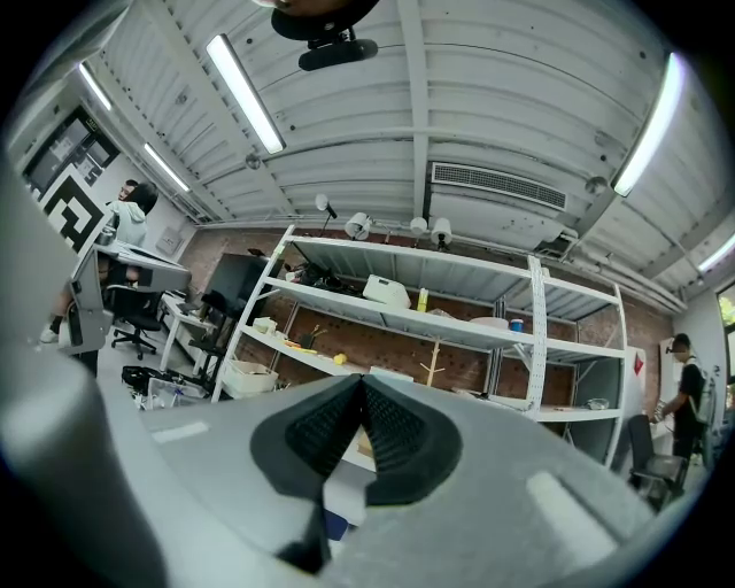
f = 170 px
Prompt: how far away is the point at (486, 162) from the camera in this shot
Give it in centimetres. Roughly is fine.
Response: 113 centimetres.

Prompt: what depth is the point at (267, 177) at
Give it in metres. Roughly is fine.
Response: 1.90 metres.

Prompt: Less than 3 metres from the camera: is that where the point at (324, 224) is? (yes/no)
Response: Yes.

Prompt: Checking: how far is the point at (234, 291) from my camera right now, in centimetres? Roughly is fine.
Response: 156 centimetres.

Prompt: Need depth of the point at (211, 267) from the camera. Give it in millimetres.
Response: 2556 millimetres.

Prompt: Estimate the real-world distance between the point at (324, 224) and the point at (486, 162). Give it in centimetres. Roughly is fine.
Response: 191 centimetres.

